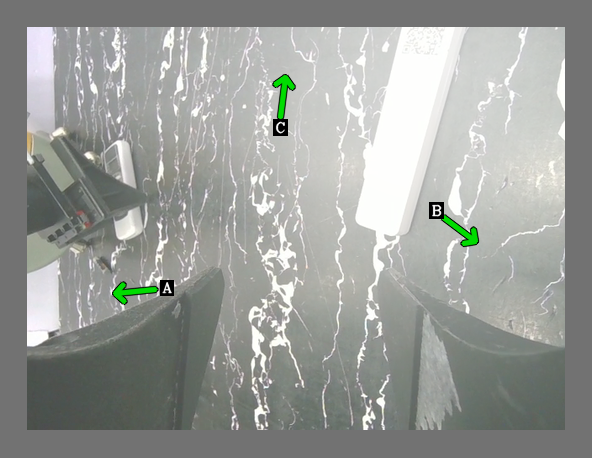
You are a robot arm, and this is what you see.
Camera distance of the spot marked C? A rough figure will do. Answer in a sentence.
That's 33 centimeters.
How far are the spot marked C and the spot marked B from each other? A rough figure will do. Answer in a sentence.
They're about 22 centimeters apart.
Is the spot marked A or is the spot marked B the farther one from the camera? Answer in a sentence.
The spot marked A is more distant.
